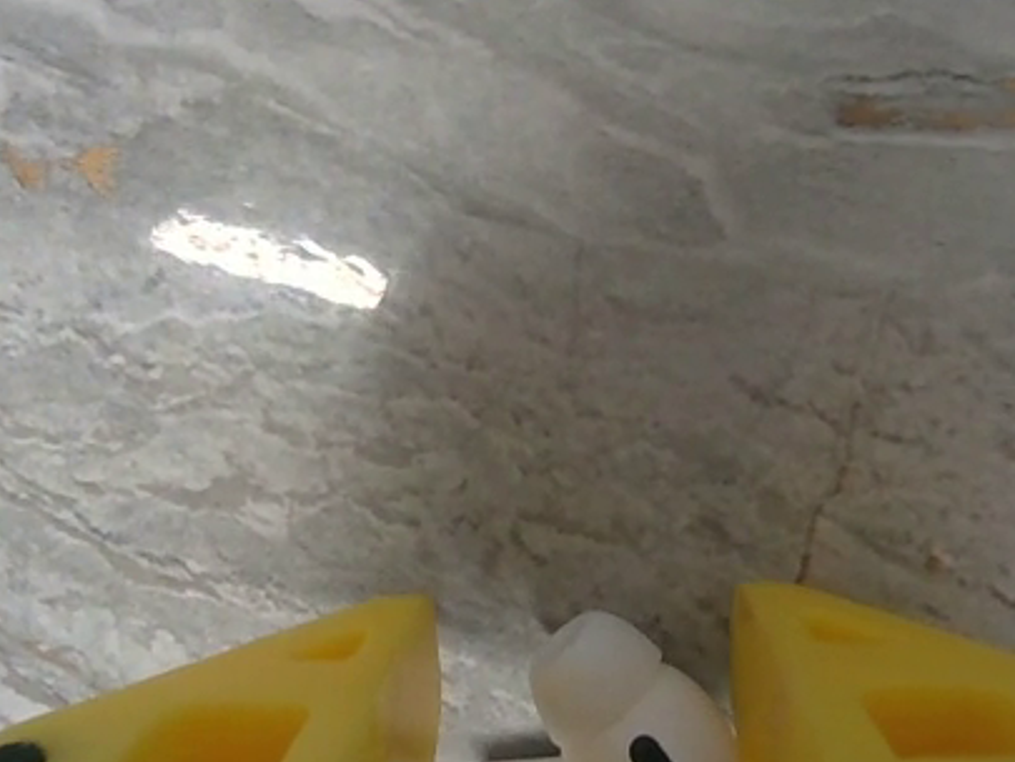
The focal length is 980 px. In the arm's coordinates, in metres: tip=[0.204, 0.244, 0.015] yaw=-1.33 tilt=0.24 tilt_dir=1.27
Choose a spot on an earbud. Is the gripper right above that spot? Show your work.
Earbud: pixel (645, 740)
Where the gripper would land: (583, 634)
Offset right in the picture ≈ 0.007 m
Offset up in the picture ≈ -0.006 m
Picture right, in the arm's axes = (cos(yaw), sin(yaw)) = (cos(-1.33), sin(-1.33)) = (0.238, -0.971)
Picture up, in the arm's axes = (-sin(yaw), cos(yaw)) = (0.971, 0.238)
Move = offset right × picture right + offset up × picture up = 0.007 × (0.238, -0.971) + (-0.006) × (0.971, 0.238) = (-0.004, -0.008) m
New position = tip + move = (0.204, 0.244) + (-0.004, -0.008) = (0.200, 0.236) m
Length of the move = √((-0.004)² + (-0.008)²) = 0.009 m
Lined up (within 0.02 m)? 0.009 < 0.02, so yes
